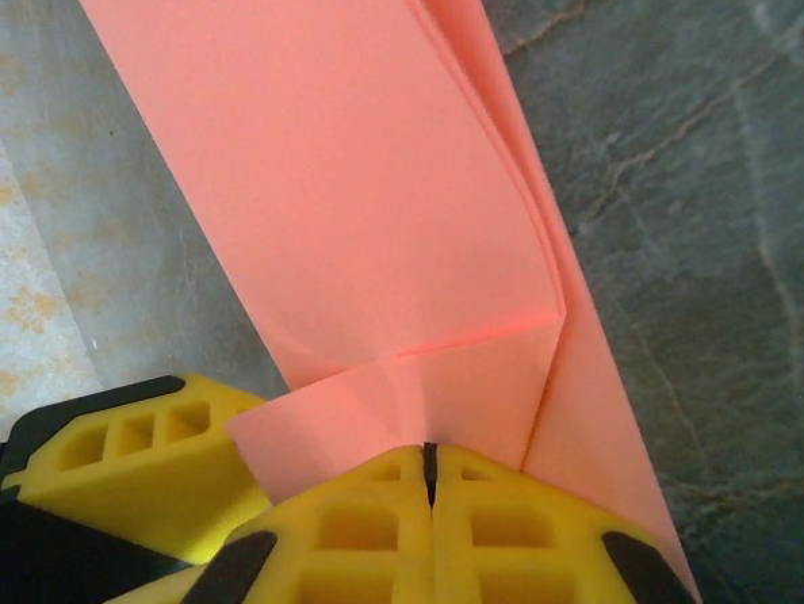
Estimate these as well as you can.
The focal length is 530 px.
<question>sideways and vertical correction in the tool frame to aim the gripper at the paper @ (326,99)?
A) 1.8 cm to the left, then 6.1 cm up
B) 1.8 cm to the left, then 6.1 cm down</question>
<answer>A) 1.8 cm to the left, then 6.1 cm up</answer>
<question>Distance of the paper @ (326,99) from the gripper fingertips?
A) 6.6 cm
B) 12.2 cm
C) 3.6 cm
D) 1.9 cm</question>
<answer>A) 6.6 cm</answer>
